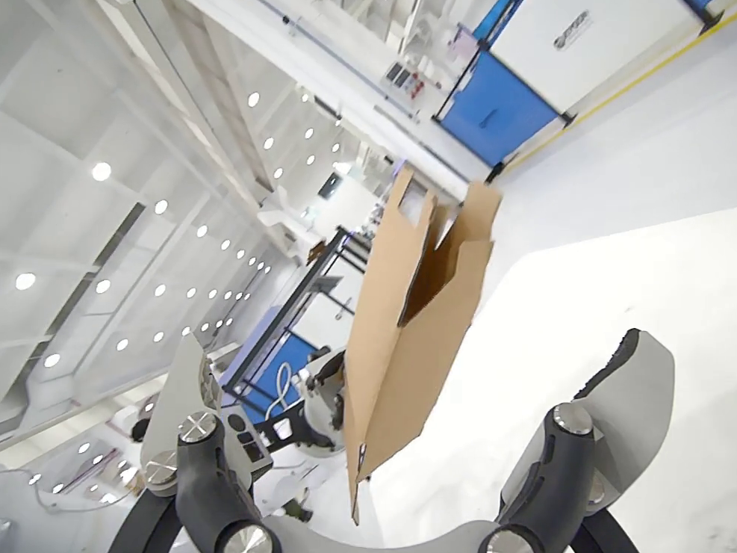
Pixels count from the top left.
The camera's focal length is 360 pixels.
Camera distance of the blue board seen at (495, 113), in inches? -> 135.1 in.
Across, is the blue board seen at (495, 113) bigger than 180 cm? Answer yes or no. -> No.
